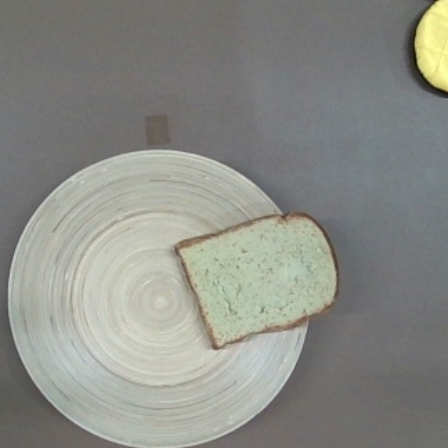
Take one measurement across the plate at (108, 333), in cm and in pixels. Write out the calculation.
True size ~ 30.0 cm
Edge pixels: (118, 157), (186, 446)
Size in pixels = sqrt((186 - 118)**2 + (446 - 157)**2) = 297 px
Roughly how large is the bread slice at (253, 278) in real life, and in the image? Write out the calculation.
True size ~ 13.9 cm
Edge pixels: (195, 296), (333, 255)
Size in pixels = sqrt((333 - 195)**2 + (296 - 255)**2) = 144 px
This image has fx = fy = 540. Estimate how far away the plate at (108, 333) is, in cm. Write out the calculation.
Depth = focal length * true size / size in pixels = 540 * 30.0 / 297 = 54.5 cm
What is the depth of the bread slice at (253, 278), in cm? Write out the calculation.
Depth = focal length * true size / size in pixels = 540 * 13.9 / 144 = 52.1 cm
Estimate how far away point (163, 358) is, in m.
0.568
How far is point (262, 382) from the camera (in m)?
0.547
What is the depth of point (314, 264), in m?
0.500
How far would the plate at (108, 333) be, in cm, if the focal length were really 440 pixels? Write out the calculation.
Depth = focal length * true size / size in pixels = 440 * 30.0 / 297 = 44.4 cm
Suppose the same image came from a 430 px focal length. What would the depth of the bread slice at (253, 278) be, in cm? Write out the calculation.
Depth = focal length * true size / size in pixels = 430 * 13.9 / 144 = 41.5 cm
